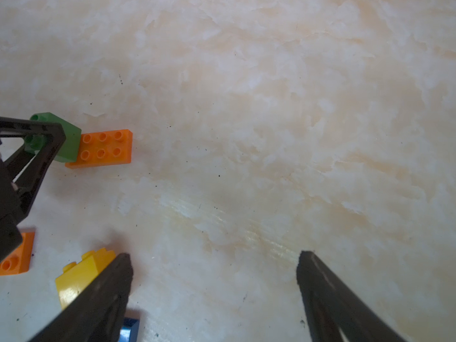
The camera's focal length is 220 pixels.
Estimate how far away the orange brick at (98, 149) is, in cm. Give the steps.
Actual size ≈ 3.1 cm
Opposite edges: (97, 132), (100, 165)
Size in pixels = √((100 - 97)² + (165 - 132)²) = 33 px
Depth = focal length × actual size / size in pixels = 220 × 3.1 / 33 = 20.7 cm
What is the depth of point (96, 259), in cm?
16.6
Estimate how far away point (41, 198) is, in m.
0.216
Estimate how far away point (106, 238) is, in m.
0.199
